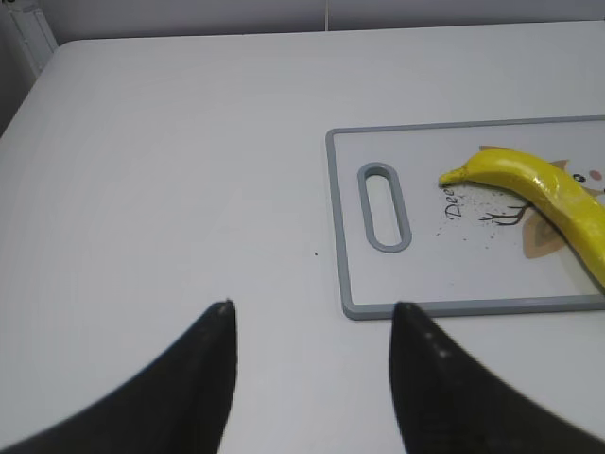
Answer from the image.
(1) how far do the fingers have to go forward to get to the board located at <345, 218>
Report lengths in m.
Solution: 0.301 m
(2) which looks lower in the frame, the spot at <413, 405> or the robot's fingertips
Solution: the spot at <413, 405>
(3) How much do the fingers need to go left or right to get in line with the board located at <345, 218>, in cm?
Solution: right by 3.4 cm
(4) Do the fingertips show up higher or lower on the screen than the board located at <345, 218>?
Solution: lower
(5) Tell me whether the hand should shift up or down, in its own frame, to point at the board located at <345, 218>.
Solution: down
